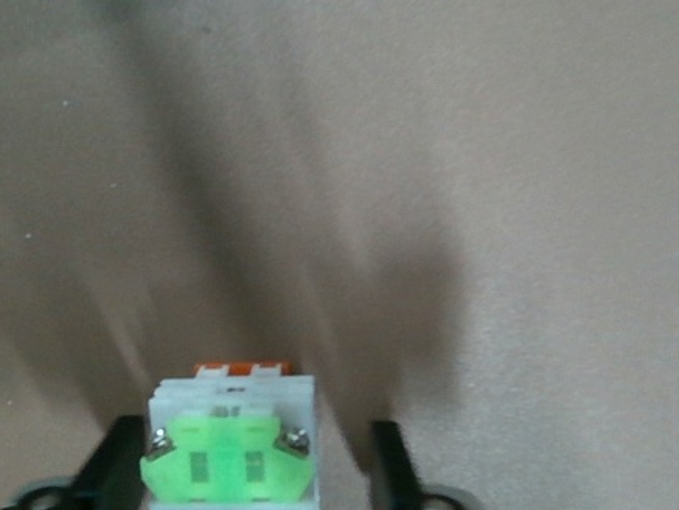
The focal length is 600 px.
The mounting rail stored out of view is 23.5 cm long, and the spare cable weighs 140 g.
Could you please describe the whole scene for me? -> A pale block-like part with a bright green piece, metal screws and an orange edge sits at the bottom of the view, between two black gripper fingers. Behind it is a plain greyish-beige surface with soft, streaky shadows and a few tiny light specks.
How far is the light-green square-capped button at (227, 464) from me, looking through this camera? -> 12.9 cm
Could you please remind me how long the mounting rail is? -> 23.5 cm
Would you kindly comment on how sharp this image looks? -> The image is rather soft and slightly blurry, with some grain.
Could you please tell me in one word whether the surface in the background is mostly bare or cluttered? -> Bare
